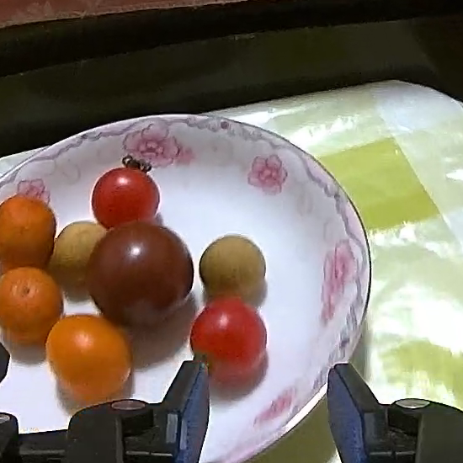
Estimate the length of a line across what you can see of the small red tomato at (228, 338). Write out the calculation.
Actual span ~ 2.8 cm
Opposite edges: (202, 311), (257, 367)
Span in the image = sqrt((257 - 202)**2 + (367 - 311)**2) = 78 px
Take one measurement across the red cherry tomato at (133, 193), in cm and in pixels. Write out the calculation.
Actual span ~ 3.0 cm
Opposite edges: (92, 202), (158, 188)
Span in the image = sqrt((158 - 92)**2 + (202 - 188)**2) = 67 px
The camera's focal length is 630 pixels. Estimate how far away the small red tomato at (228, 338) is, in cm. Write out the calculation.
Depth = focal length * actual span / span in the image = 630 * 2.8 / 78 = 22.6 cm
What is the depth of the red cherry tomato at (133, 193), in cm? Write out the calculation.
Depth = focal length * actual span / span in the image = 630 * 3.0 / 67 = 28.2 cm
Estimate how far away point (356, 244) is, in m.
0.233
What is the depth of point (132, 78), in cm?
31.8
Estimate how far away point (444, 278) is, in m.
0.257
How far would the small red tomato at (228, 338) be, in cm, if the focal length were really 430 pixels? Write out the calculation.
Depth = focal length * actual span / span in the image = 430 * 2.8 / 78 = 15.4 cm
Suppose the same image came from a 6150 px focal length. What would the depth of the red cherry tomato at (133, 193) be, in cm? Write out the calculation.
Depth = focal length * actual span / span in the image = 6150 * 3.0 / 67 = 275.4 cm
